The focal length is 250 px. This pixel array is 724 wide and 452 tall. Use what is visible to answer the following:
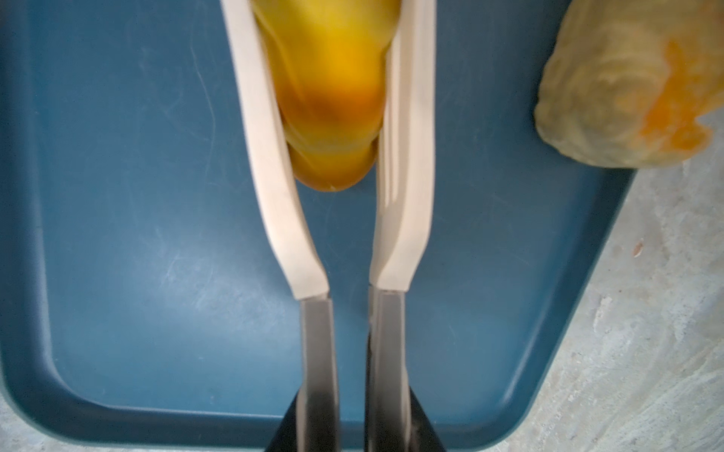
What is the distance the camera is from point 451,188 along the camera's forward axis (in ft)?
0.401

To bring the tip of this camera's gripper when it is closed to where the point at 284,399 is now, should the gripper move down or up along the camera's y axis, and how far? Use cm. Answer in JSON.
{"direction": "down", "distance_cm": 3.0}

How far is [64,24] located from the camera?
0.087 m

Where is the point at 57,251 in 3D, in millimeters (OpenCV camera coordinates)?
(-120, 2, 105)

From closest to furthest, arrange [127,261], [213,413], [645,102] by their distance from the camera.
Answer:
[645,102] < [127,261] < [213,413]

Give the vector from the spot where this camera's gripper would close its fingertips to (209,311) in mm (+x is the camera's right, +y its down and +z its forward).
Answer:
(-65, -21, 26)

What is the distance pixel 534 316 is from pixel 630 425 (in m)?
0.156

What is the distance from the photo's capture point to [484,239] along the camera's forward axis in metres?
0.133

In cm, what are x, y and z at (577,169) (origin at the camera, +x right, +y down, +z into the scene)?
(11.8, -3.6, 13.1)

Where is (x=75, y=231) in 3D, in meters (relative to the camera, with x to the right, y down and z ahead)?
(-0.112, -0.005, 0.104)

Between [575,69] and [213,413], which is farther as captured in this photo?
[213,413]

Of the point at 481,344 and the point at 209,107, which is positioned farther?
the point at 481,344

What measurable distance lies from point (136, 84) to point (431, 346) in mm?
175

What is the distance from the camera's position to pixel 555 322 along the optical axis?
0.489 ft

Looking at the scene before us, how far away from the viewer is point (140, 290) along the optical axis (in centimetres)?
11.4

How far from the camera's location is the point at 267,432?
14.0 cm

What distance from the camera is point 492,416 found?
0.168m

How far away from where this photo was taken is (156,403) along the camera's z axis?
0.429 feet

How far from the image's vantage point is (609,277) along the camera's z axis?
16.0cm

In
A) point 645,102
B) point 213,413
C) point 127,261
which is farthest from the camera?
point 213,413

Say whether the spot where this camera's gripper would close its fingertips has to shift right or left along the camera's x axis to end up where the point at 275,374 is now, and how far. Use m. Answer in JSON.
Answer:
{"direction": "left", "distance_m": 0.038}

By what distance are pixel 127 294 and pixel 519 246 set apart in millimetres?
193

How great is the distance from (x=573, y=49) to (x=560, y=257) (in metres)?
0.096

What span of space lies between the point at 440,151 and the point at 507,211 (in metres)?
0.049

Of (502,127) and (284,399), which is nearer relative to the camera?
(502,127)

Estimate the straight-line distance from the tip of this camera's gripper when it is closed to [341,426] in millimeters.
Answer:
76

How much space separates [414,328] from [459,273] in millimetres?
37
